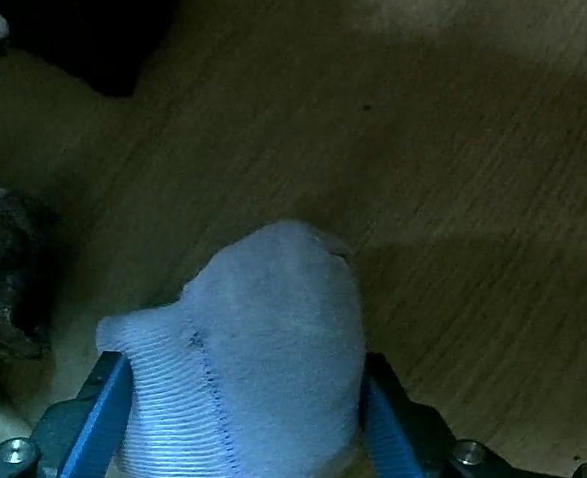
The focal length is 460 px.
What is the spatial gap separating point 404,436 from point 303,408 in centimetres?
2.5

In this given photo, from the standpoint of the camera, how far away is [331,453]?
98 mm

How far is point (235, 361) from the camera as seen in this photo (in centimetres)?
10.0

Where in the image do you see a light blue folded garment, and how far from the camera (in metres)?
(247, 376), 0.099 metres

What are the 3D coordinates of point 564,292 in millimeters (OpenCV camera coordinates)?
(76, 15, 112)

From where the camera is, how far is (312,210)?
5.04 inches

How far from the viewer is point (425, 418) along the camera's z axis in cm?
8.7

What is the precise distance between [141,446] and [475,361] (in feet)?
0.29

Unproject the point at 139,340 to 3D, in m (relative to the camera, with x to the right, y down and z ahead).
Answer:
(-0.037, 0.025, 0.108)

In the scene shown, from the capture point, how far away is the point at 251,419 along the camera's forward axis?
3.81 inches

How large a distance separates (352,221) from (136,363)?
0.07 m

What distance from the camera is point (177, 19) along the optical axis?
13.9 cm

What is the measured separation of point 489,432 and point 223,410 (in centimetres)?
7.6

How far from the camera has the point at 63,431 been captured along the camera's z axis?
0.246ft

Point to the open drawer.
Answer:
(471, 137)

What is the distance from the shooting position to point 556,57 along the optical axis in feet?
0.37
